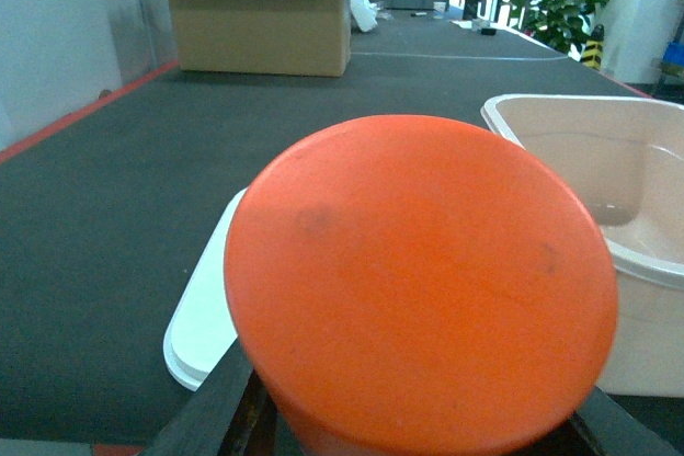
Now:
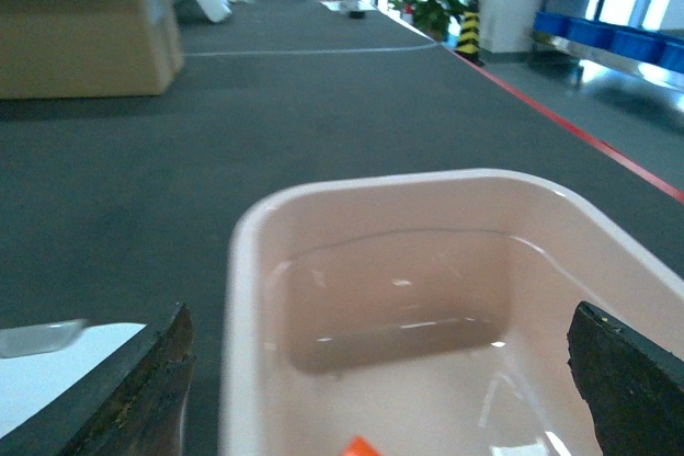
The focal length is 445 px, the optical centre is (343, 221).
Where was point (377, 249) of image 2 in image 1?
[552, 144]
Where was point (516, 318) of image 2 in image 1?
[645, 204]
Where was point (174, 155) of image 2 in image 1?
[364, 113]
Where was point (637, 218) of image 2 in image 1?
out of view
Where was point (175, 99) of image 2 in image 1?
[352, 80]
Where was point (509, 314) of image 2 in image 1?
[639, 203]
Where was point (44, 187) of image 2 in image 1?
[281, 123]
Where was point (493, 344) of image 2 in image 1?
[624, 225]
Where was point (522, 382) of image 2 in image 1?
[646, 244]
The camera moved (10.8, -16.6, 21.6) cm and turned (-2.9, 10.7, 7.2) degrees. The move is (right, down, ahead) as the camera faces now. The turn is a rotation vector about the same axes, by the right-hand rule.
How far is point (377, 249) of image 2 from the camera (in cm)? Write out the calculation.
Match in image 1: (552, 144)
Lens distortion: small
Corrected for the turn = (552, 144) rotated by (2.9, -10.7, -7.2) degrees = (448, 107)
Parallax in y = 107 - 249 = -142 px
Pixels from centre = 107 - 221 = -114 px
Depth = (focal length · move down - pixels from centre · move ahead) / parallax = (445 · (-16.6) - (-114) · 21.6) / (-142) = (-7387 - (-2462.4)) / (-142) = -4924.6 / (-142) = 34.7 cm
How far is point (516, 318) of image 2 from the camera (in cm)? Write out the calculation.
Match in image 1: (645, 204)
Lens distortion: small
Corrected for the turn = (645, 204) rotated by (2.9, -10.7, -7.2) degrees = (532, 155)
Parallax in y = 155 - 318 = -163 px
Pixels from centre = 155 - 221 = -66 px
Depth = (focal length · move down - pixels from centre · move ahead) / parallax = (445 · (-16.6) - (-66) · 21.6) / (-163) = (-7387 - (-1425.6)) / (-163) = -5961.4 / (-163) = 36.6 cm
